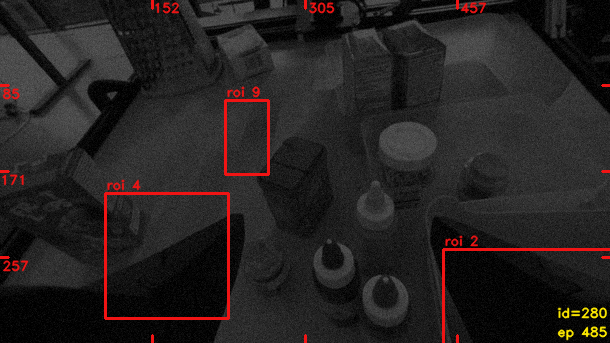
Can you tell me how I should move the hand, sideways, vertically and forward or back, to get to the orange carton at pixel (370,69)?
Right: 5.2cm, up: 5.0cm, forward: 23.2cm
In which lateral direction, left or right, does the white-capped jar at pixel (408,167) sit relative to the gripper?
Right
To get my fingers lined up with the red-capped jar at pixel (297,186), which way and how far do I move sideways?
Left: 2.0cm
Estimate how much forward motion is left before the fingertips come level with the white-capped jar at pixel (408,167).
Approx. 13.3cm
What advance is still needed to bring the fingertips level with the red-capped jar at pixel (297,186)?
Approx. 15.8cm
